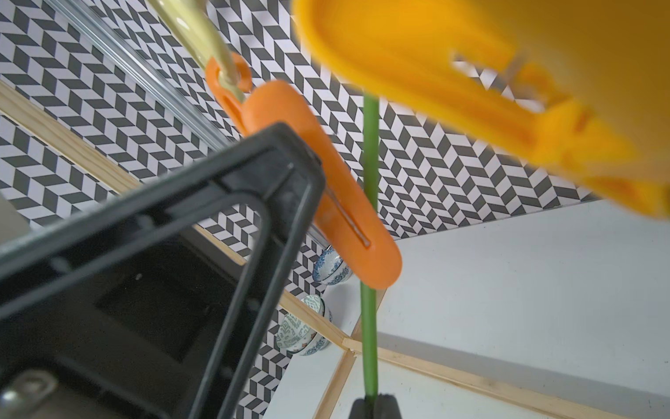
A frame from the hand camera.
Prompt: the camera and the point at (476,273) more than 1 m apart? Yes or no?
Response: No

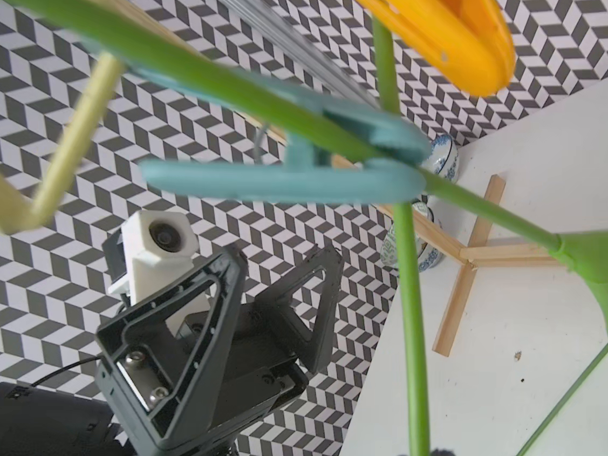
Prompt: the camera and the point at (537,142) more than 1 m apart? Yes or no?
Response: No

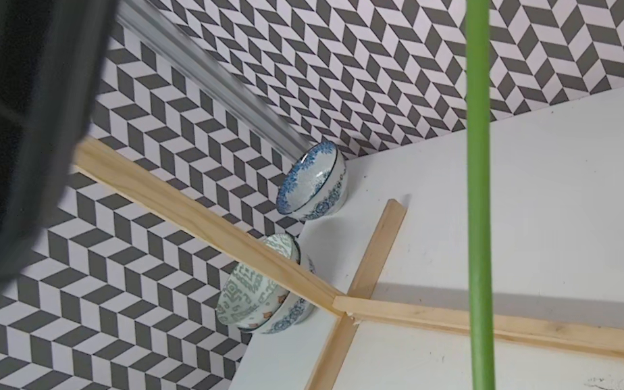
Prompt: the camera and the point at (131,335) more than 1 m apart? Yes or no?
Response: No

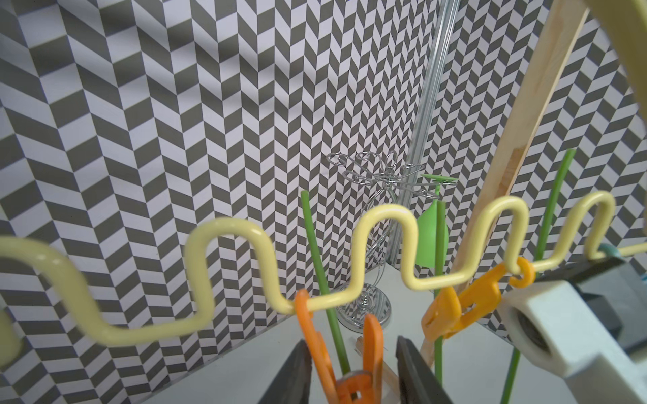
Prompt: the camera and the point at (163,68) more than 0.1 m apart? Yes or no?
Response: Yes

